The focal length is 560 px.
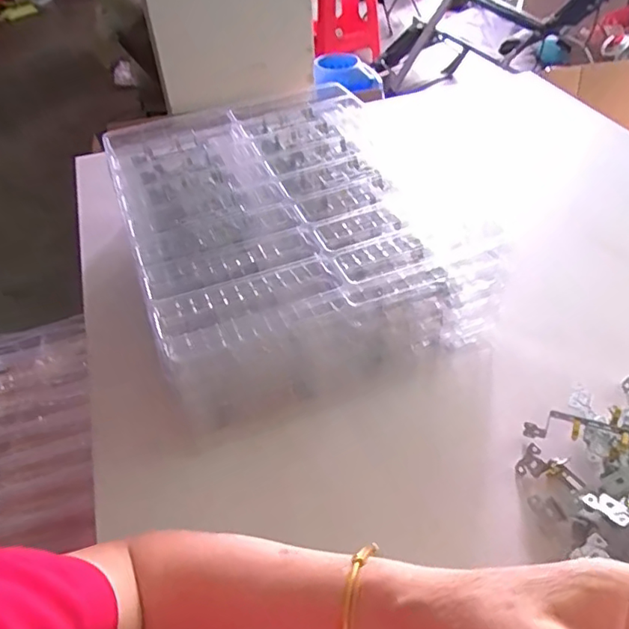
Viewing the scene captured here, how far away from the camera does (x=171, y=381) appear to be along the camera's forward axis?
48.5 cm

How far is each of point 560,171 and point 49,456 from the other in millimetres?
1009

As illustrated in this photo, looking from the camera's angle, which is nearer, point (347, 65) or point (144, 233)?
point (144, 233)

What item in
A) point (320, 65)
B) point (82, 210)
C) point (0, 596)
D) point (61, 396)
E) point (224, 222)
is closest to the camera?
point (0, 596)

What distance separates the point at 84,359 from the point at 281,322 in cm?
59.1

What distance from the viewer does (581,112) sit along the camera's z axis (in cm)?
111.8

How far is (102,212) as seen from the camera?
1.022 m

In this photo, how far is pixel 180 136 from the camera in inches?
30.20

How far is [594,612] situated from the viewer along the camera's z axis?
0.761ft

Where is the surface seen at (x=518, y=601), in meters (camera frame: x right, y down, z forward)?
(0.088, 0.124, 0.241)

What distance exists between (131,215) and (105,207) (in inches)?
16.89

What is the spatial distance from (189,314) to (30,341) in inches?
22.33

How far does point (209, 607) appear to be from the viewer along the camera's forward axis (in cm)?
34.0

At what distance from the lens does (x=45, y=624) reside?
0.281 meters

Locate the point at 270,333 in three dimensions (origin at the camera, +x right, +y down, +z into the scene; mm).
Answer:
(-39, 17, 497)

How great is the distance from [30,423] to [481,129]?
977 millimetres

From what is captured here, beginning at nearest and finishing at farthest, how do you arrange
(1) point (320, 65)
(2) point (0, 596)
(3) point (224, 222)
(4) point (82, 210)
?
(2) point (0, 596), (3) point (224, 222), (4) point (82, 210), (1) point (320, 65)

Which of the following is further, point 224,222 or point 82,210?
point 82,210

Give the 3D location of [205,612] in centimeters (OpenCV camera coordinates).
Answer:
(-6.6, 18.1, 34.1)

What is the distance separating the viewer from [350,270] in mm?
566

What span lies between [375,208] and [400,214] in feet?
0.101

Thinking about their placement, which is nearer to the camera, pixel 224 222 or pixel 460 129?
pixel 224 222

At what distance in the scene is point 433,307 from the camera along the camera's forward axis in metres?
0.558
